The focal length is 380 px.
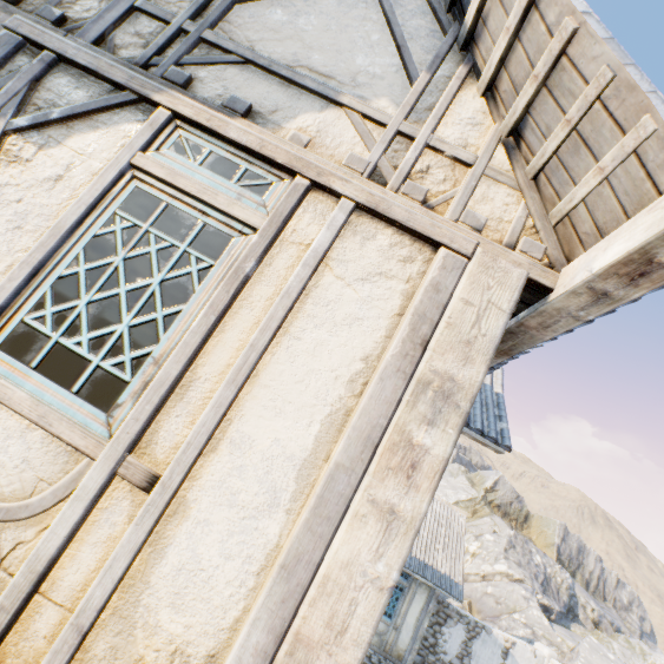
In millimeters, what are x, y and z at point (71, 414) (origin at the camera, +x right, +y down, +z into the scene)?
(-1287, 410, 1872)

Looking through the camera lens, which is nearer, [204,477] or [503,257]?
[204,477]

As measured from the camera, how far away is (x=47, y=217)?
219 centimetres

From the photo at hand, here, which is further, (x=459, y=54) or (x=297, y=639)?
(x=459, y=54)

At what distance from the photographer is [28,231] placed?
2159 mm

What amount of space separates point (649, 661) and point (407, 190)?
107 ft

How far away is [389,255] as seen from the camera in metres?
2.22

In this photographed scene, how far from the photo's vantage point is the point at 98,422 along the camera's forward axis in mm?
1865

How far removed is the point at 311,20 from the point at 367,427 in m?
3.05

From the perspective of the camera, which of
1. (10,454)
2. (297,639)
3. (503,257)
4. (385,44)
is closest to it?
(297,639)

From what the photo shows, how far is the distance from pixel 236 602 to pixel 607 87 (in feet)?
9.94

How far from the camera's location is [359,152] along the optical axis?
2564mm

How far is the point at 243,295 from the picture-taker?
2099mm

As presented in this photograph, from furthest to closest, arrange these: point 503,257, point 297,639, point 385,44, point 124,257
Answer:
1. point 385,44
2. point 503,257
3. point 124,257
4. point 297,639

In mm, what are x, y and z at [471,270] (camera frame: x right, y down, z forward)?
(817, -356, 2208)

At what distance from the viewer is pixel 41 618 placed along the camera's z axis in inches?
63.6

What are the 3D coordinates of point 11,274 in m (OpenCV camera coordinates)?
(-1.71, -0.31, 2.04)

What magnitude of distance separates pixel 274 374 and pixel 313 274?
1.97 feet

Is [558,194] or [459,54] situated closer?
[558,194]

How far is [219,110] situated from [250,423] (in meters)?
2.08

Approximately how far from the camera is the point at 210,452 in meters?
1.85

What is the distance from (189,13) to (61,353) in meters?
2.62

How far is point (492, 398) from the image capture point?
22.8 ft
